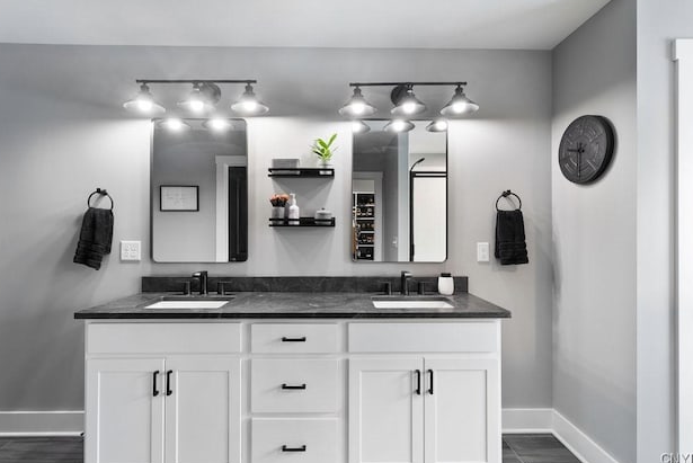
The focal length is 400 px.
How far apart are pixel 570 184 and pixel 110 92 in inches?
115

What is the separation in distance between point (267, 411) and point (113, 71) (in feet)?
7.51

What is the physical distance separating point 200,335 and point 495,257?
183cm

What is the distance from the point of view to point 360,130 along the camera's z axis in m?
2.57

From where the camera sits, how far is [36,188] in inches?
97.9

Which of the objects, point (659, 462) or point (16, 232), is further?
point (16, 232)

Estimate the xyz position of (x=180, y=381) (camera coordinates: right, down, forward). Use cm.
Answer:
(-79, 71, 189)

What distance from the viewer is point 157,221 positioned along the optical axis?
8.28ft

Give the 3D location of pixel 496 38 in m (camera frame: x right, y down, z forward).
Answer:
(0.93, -1.20, 2.48)

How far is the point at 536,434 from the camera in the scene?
2538 mm

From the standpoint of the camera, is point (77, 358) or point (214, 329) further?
point (77, 358)

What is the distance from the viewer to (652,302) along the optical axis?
187cm

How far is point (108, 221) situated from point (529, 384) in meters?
2.87

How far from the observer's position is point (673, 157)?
1863 millimetres

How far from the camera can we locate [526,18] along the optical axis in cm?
226

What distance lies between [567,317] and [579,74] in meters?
1.44

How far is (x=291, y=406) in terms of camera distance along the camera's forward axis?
1893mm

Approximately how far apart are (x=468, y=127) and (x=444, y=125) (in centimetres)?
16

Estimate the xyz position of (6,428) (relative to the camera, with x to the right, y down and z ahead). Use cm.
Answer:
(-212, 123, 246)

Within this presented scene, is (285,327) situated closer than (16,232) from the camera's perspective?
Yes

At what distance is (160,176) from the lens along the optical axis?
253cm
